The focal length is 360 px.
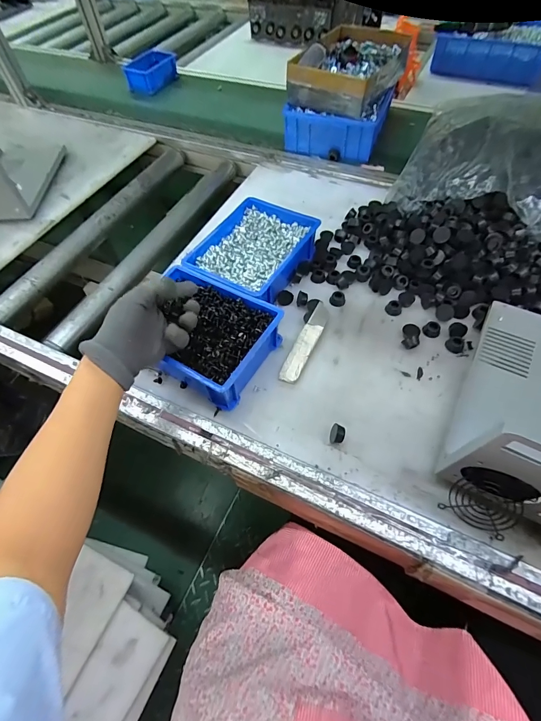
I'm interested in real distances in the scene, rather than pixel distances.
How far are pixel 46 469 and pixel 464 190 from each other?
0.694 metres

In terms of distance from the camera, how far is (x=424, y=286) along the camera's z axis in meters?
0.548

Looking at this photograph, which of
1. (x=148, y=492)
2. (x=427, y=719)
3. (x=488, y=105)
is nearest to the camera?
(x=427, y=719)

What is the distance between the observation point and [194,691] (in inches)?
14.86

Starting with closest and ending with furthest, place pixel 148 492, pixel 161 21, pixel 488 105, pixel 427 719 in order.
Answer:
pixel 427 719 → pixel 488 105 → pixel 148 492 → pixel 161 21

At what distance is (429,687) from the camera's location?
418 millimetres

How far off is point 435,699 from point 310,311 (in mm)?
492

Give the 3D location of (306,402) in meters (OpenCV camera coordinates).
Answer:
(0.048, 0.056, 0.477)

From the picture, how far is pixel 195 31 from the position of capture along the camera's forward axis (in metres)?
1.383

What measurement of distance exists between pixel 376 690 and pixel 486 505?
220 mm

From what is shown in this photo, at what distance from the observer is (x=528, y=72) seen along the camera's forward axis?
87.2 centimetres

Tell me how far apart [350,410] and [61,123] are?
3.564 ft

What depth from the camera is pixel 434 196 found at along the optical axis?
0.608 metres

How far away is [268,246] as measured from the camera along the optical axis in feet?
1.926

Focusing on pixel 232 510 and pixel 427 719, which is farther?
pixel 232 510

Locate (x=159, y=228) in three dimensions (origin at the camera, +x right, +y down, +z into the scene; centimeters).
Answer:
(-22.0, -26.3, 70.8)

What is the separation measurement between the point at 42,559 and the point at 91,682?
64.3cm

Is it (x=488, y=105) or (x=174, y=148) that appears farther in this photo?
(x=174, y=148)

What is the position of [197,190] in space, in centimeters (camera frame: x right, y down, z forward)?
(-16.1, -37.6, 78.6)

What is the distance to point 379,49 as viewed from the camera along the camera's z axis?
725 millimetres

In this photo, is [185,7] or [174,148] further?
[185,7]

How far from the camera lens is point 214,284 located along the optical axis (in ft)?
1.687

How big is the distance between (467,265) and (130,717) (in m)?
1.010
